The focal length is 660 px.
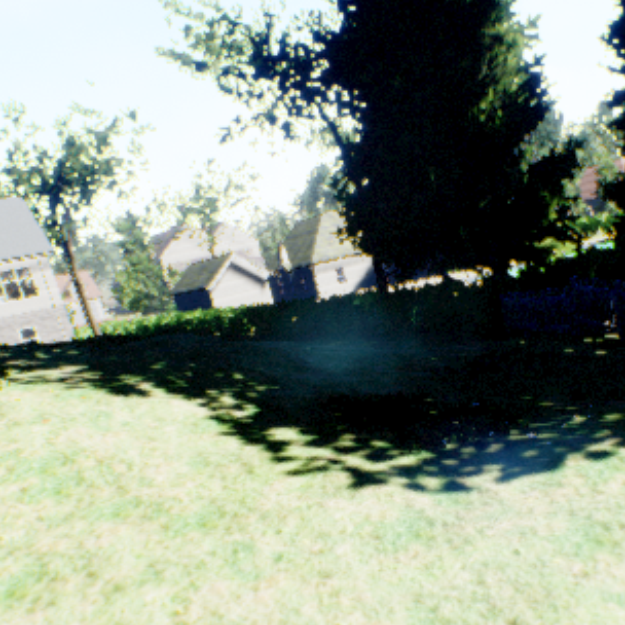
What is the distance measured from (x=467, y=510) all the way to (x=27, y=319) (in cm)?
4578

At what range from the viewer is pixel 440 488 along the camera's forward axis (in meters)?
5.88

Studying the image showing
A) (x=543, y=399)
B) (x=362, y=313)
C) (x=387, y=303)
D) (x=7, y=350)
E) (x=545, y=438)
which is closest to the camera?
(x=545, y=438)

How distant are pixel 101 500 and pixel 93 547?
3.39 ft

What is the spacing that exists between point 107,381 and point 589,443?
6.85 m

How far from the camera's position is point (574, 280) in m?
15.4

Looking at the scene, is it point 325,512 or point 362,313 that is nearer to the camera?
point 325,512

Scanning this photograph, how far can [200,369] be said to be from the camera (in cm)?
1086

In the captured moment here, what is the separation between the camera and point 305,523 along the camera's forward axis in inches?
216

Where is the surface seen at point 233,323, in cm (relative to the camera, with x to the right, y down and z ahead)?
(-504, 112, 4618)

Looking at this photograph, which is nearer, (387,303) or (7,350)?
(7,350)

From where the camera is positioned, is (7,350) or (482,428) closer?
(482,428)

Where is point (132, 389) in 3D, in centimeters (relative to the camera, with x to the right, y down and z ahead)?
(-245, 116, 965)

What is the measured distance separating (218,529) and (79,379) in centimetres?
524

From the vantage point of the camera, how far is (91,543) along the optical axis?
566 cm

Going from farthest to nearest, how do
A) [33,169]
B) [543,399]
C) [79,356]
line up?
[33,169]
[79,356]
[543,399]

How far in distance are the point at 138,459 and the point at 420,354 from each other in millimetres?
7395

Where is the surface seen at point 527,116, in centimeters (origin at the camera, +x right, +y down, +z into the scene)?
(1072, -943, 3278)

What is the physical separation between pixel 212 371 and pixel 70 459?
363 centimetres

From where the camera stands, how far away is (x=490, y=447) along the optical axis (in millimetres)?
6754

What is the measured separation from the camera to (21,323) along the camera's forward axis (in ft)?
153

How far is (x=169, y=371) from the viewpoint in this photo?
10.6 m

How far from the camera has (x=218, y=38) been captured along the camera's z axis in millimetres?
34151
